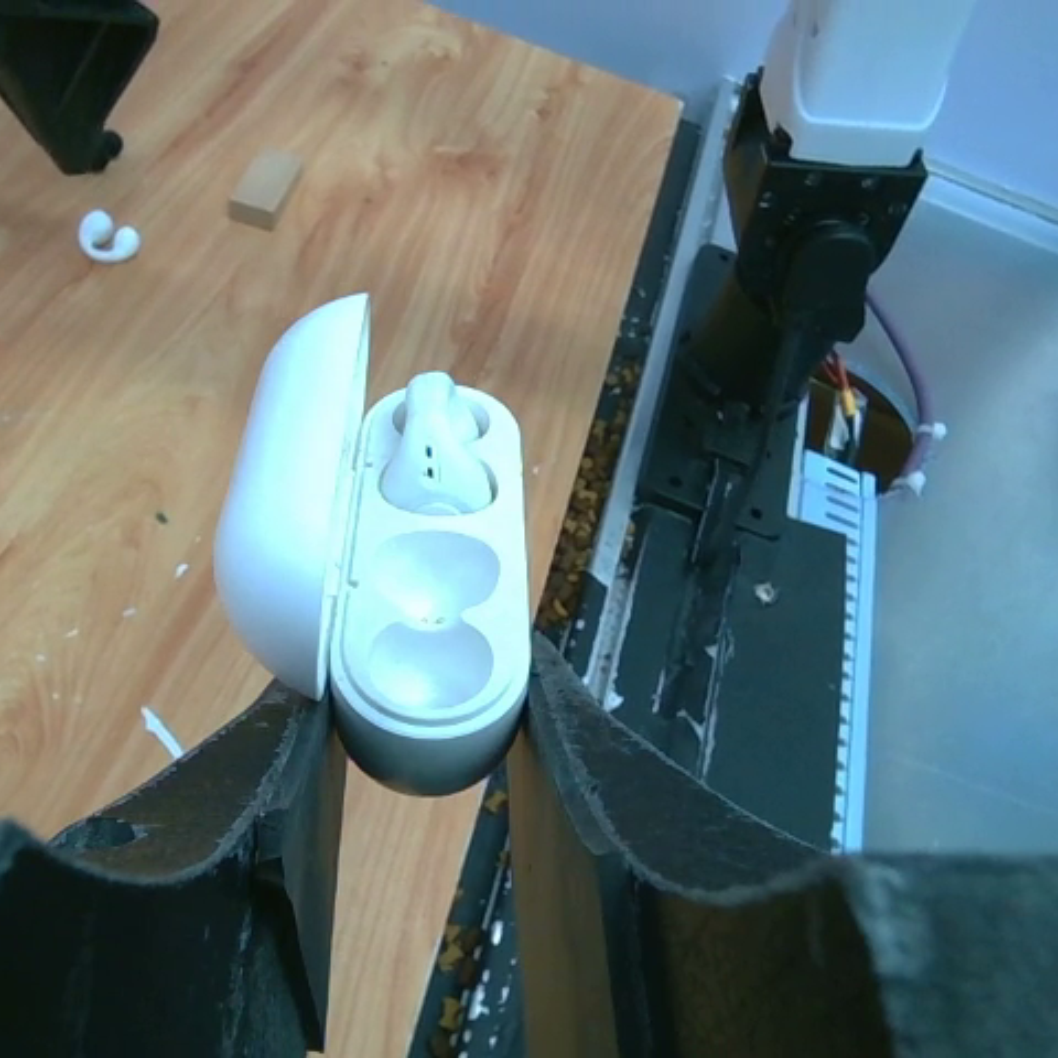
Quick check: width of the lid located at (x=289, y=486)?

1.3 cm.

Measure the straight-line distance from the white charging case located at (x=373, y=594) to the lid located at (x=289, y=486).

1.8 cm.

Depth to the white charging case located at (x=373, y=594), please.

11.6 cm.

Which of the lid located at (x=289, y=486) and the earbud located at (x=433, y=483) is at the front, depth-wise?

The lid.

